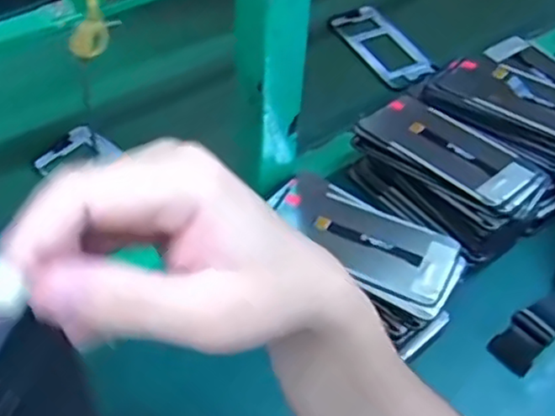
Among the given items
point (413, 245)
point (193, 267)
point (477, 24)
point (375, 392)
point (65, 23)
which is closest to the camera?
point (193, 267)

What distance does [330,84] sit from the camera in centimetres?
74.2

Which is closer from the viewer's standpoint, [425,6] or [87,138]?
[87,138]

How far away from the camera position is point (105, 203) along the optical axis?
21.2cm

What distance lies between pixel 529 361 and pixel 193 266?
41.5 cm

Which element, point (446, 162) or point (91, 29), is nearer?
point (91, 29)

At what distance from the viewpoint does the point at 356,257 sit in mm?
534

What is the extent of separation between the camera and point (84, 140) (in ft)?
2.29

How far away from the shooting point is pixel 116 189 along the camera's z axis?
21.3 cm

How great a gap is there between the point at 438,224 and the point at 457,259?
0.07 metres

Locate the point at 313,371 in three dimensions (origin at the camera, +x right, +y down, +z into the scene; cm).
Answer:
(1.8, 8.2, 33.2)

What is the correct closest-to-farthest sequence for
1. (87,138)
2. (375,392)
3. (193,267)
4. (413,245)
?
(193,267)
(375,392)
(413,245)
(87,138)

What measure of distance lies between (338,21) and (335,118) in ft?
0.72

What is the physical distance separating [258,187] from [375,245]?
139 mm

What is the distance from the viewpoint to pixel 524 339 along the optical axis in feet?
1.80

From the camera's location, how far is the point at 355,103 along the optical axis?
2.452ft

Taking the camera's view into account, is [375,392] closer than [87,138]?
Yes

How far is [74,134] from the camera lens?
708 mm

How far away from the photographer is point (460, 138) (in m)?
0.61

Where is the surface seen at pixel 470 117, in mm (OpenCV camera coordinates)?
(186, -88, 633)

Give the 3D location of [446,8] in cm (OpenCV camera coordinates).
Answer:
(33.1, -39.1, 127.4)

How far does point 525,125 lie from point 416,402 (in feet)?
1.11

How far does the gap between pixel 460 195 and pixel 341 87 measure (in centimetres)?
24.8
